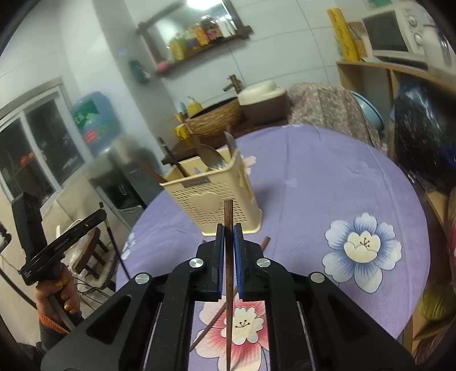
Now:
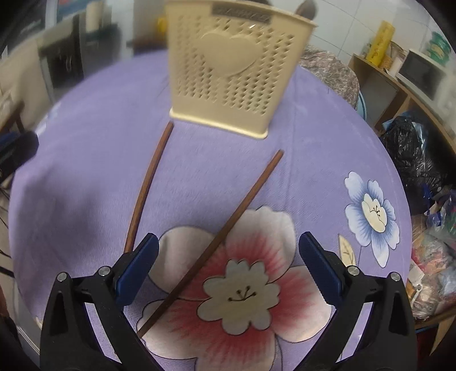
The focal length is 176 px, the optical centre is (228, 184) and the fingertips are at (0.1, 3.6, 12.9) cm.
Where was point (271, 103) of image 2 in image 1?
[246, 213]
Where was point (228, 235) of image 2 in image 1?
[235, 296]
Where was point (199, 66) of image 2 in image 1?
[199, 211]
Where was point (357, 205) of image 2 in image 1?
[338, 249]
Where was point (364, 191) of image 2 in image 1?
[349, 231]
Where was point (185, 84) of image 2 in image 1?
[199, 219]
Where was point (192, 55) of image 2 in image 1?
[192, 207]
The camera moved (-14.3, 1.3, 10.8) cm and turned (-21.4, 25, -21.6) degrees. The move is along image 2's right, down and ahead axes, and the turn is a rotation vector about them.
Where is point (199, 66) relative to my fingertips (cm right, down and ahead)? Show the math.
Same point in image 1: (199, 211)
Lens distortion: large, but it has little effect on this depth
With the camera's turn undone = (199, 211) rotated by (21.4, -25, 21.6) degrees = (110, 111)
Shift in x = 110 − 199 = -89 px
Pixels from centre = 110 − 228 = -118 px
Depth = (focal length × move right − pixels from centre × move ahead) / shift = (176 × (-14.3) − (-118) × 10.8) / (-89) = (-2516.8 − (-1274.4)) / (-89) = -1242.4 / (-89) = 14.0 cm
Right of the camera ≈ -2.8 cm
Down from the camera ≈ -11.3 cm
Offset = (right, down, depth) − fingertips = (-2.8, -11.3, 14.0) − (0.1, 3.6, 12.9) = (-2.9, -14.9, 1.1) cm
Would the fingertips close on that exact spot? no
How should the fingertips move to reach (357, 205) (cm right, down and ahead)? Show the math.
Same point in image 1: (338, 249)
Lens distortion: too large to triangulate
Estimated depth ≈ 18.3 cm
Right of the camera ≈ 16.9 cm
Down from the camera ≈ 2.8 cm
Offset = (right, down, depth) − fingertips = (16.9, 2.8, 18.3) − (0.1, 3.6, 12.9) = (16.8, -0.8, 5.4) cm
Would the fingertips close on that exact spot? no
